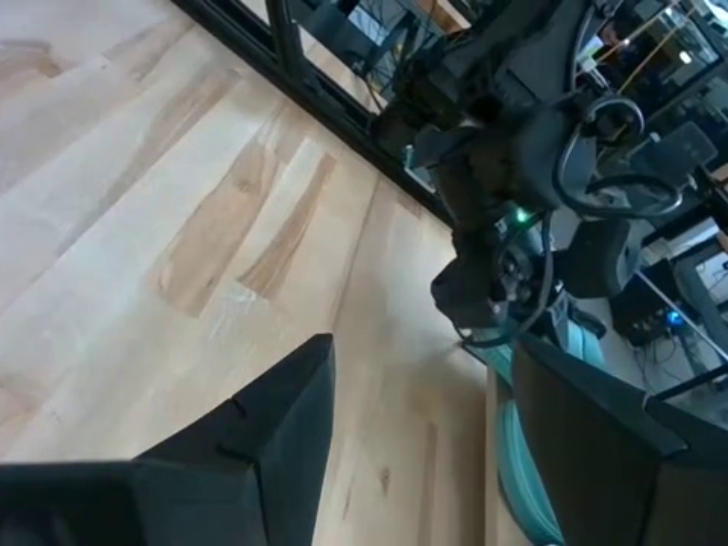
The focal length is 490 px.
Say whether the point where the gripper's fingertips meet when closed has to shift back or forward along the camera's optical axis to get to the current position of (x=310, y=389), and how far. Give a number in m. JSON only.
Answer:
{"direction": "back", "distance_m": 0.031}

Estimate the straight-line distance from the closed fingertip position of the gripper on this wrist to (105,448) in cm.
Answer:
22.3

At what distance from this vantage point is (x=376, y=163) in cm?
60.5

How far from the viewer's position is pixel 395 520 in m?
0.344

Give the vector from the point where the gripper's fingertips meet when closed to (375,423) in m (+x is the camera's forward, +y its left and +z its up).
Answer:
(0.272, 0.007, -0.098)

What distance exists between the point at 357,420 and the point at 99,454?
0.175 metres

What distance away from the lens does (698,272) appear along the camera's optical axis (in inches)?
129.96

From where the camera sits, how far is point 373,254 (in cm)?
50.4

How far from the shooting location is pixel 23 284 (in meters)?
0.278

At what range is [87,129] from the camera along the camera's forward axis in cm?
36.3

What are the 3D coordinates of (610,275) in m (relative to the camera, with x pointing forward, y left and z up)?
(0.334, -0.171, -0.001)

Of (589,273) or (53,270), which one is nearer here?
(53,270)

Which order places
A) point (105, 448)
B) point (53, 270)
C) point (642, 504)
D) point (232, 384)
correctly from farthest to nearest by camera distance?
point (232, 384) > point (53, 270) > point (105, 448) > point (642, 504)

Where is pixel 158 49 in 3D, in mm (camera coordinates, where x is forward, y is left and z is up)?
(465, 191, 208)

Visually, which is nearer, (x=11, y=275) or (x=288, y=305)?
(x=11, y=275)

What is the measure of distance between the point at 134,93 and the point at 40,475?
44.4 centimetres

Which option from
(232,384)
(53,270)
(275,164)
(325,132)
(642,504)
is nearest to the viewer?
(642,504)

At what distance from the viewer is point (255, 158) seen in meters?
0.468

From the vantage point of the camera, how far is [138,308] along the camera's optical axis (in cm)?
31.3

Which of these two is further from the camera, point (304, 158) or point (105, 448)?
point (304, 158)

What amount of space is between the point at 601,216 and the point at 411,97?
0.978ft

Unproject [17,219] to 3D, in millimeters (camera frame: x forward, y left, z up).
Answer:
(296, 202, 31)

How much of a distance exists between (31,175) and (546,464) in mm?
344

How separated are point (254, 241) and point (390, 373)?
0.159 metres

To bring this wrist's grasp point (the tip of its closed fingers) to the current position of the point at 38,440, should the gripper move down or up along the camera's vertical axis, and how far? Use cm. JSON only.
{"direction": "down", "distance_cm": 6.3}

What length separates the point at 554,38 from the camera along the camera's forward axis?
14.25 inches

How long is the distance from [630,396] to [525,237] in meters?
0.309
